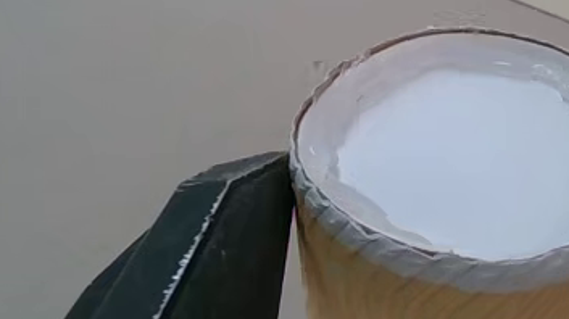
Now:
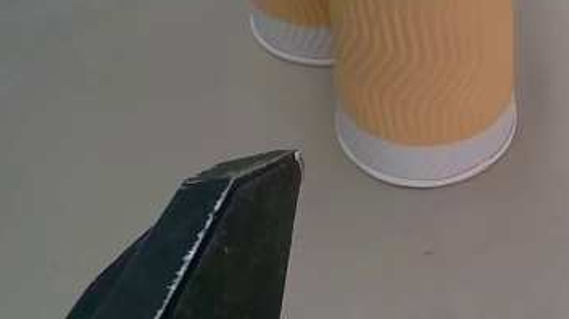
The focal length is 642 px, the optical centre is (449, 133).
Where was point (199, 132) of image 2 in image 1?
out of view
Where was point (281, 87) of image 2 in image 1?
out of view
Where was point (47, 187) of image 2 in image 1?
out of view
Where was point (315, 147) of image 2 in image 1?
out of view
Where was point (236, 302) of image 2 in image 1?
on the gripper
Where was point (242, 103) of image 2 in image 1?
out of view
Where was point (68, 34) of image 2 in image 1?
out of view
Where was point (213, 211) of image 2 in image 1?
on the gripper
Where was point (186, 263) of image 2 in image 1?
on the gripper
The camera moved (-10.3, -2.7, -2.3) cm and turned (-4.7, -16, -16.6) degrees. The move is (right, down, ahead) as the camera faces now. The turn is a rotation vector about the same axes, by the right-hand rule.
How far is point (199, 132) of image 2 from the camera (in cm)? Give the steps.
Same point in image 1: out of view, so can't triangulate
Estimated depth ≈ 23.5 cm
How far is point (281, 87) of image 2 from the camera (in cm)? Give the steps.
Same point in image 1: out of view, so can't triangulate
Estimated depth ≈ 25.2 cm
